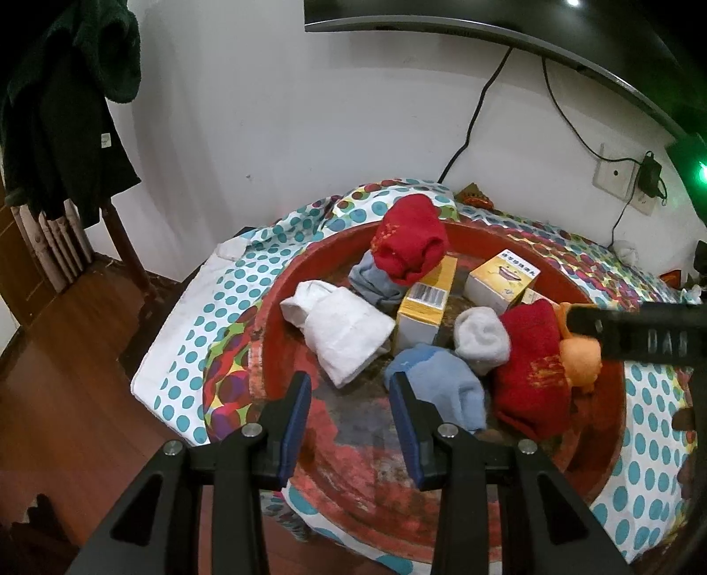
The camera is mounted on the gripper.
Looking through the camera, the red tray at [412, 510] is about 5.0 in away.
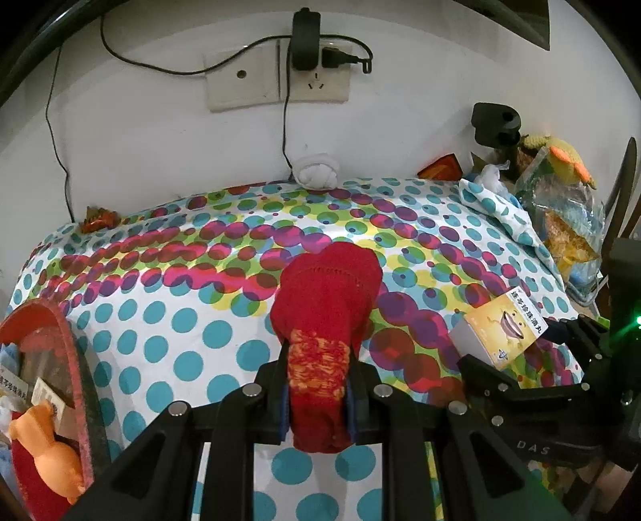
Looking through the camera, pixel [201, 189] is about 11.9 in away.
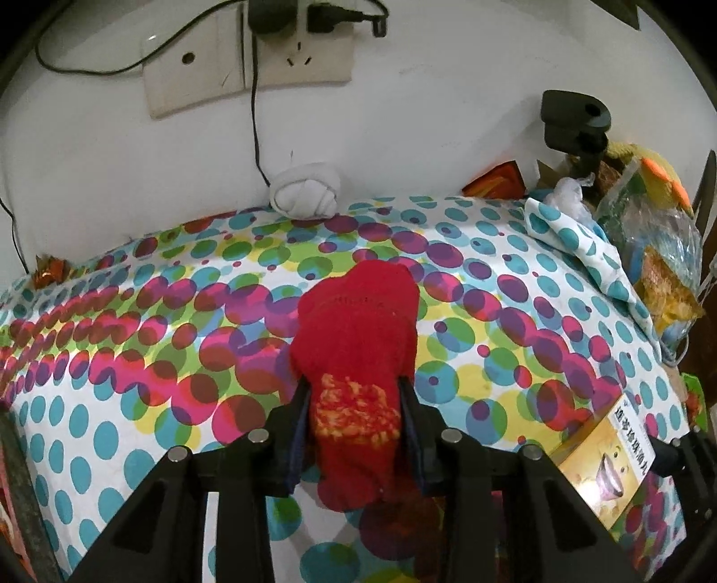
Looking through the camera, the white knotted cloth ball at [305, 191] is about 7.7 in away.
